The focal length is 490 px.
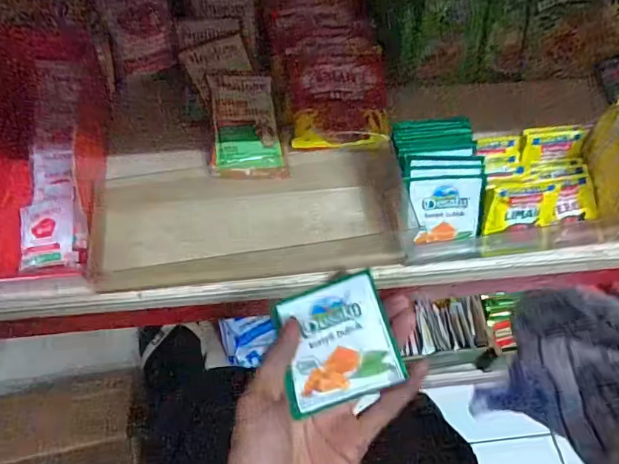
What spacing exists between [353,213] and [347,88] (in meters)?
0.16

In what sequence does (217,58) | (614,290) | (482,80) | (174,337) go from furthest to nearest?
(614,290), (174,337), (482,80), (217,58)

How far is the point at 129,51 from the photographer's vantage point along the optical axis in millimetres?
576

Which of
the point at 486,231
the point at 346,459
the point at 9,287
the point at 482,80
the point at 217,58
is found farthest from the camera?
the point at 482,80

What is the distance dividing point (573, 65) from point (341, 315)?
0.56m

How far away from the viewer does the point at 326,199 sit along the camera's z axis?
54.8 centimetres

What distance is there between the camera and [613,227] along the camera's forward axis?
1.723ft

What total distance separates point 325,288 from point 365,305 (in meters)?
0.04

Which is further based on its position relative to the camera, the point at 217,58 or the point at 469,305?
the point at 469,305

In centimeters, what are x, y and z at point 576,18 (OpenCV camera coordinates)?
(35.1, -28.2, 66.4)

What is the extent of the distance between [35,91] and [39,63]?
0.03 meters

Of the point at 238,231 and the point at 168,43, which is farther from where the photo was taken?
the point at 168,43

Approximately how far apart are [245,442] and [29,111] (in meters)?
0.45

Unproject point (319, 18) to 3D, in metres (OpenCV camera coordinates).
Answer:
(0.013, -0.270, 0.620)

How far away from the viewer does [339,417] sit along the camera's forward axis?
0.33 m

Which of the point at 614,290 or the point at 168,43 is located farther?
the point at 614,290

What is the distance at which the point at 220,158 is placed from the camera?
0.54m

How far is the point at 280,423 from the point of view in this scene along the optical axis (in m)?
0.30

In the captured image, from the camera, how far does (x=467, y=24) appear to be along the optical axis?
0.63m

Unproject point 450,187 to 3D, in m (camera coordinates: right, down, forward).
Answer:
(0.139, -0.044, 0.491)

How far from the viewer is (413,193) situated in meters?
0.49

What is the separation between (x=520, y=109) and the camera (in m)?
0.67

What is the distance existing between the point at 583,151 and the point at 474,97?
6.45 inches
